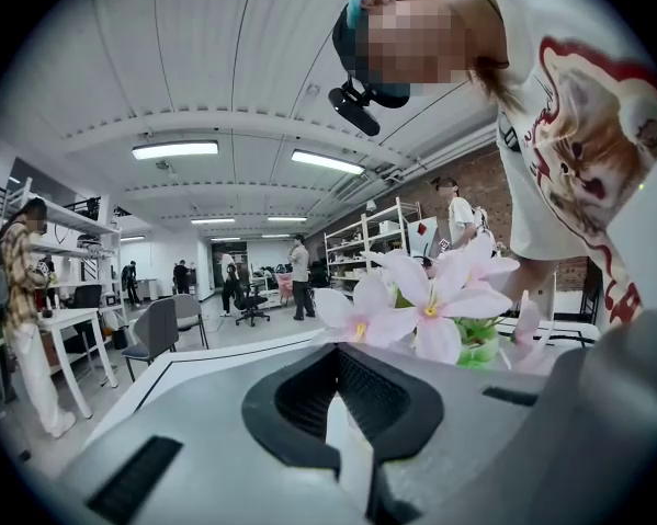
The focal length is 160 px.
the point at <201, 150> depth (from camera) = 1.57m.
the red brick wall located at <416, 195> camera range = 2.97m.
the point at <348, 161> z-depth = 2.42m.
